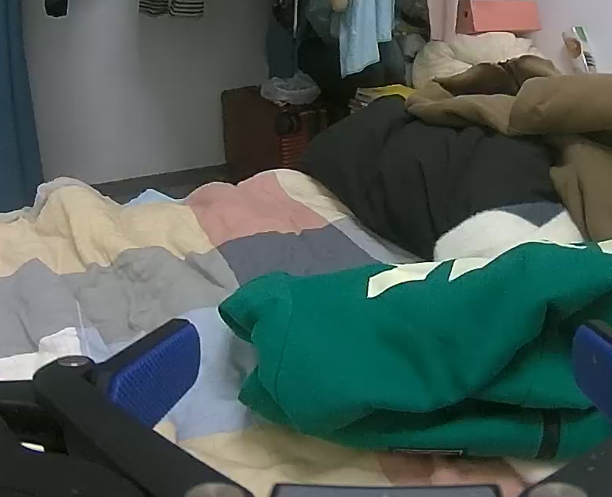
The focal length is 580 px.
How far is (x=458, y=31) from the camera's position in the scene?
7.006 feet

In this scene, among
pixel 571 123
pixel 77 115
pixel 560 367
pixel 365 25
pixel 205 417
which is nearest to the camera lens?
pixel 560 367

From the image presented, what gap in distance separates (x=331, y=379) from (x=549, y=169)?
1.434ft

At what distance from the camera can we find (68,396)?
91mm

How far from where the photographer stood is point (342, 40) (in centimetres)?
182.7

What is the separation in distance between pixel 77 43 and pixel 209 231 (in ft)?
7.106

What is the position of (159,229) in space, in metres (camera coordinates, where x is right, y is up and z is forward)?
(-0.207, 0.024, 0.805)

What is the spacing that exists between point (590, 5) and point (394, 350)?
7.548 ft

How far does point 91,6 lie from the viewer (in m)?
2.451

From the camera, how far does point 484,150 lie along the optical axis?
2.325 feet

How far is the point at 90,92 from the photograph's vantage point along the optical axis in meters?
2.630

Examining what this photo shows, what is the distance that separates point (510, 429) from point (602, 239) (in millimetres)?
308

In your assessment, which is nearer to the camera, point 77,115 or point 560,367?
point 560,367

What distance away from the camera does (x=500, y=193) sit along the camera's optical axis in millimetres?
653

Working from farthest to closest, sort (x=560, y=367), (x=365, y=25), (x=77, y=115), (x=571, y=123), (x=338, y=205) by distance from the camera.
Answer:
(x=77, y=115), (x=365, y=25), (x=338, y=205), (x=571, y=123), (x=560, y=367)

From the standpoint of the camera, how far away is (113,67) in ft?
8.636

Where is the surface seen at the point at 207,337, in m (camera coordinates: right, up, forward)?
(-0.103, -0.092, 0.594)

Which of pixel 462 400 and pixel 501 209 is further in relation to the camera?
pixel 501 209

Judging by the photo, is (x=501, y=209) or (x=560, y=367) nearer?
(x=560, y=367)

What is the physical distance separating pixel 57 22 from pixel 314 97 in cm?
128.5

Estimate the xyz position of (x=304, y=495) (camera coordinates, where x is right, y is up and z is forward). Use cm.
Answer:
(-0.1, -3.0, 6.7)

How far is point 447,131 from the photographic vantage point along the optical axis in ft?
2.553

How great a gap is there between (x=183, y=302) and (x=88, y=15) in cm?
233.0
